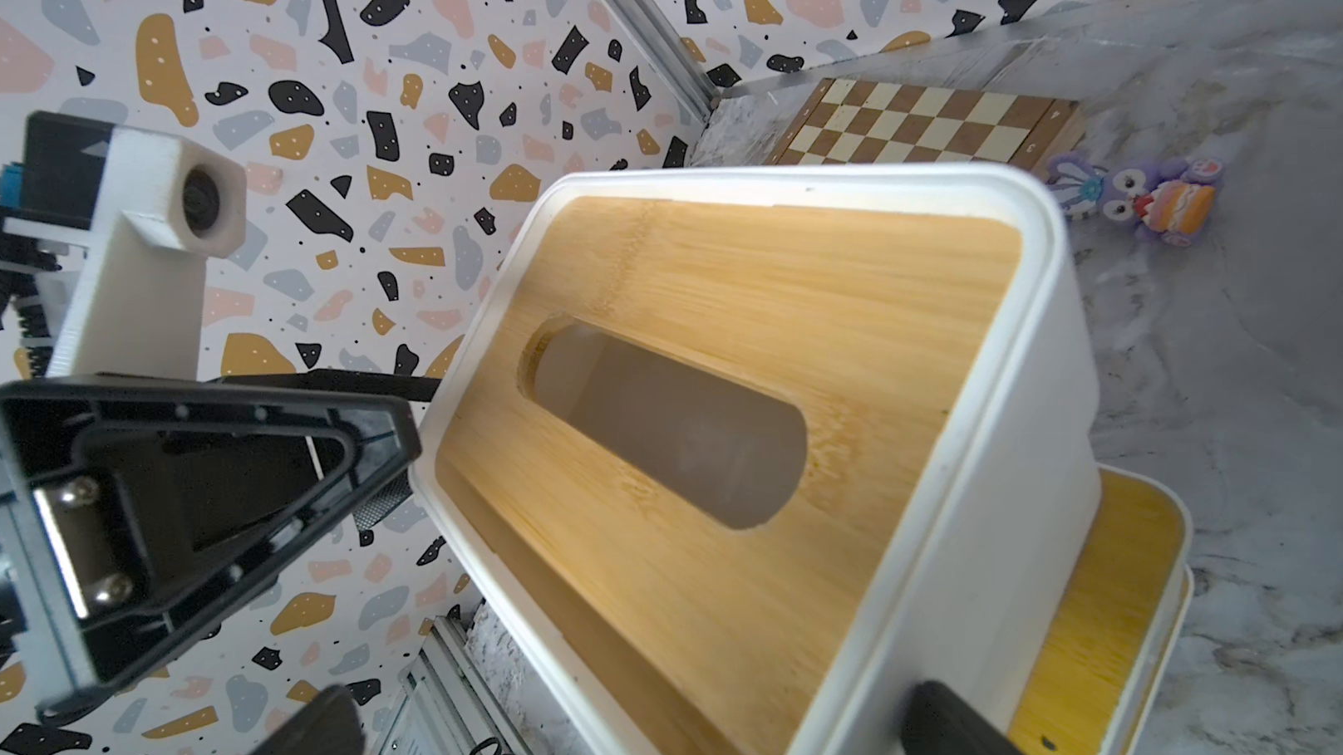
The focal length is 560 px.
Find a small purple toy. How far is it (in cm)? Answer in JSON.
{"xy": [1153, 193], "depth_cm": 32.4}
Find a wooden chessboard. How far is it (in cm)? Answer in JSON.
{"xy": [864, 120], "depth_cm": 49.6}
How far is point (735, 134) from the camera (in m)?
0.67
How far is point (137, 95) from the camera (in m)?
0.45
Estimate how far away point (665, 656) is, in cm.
10.8
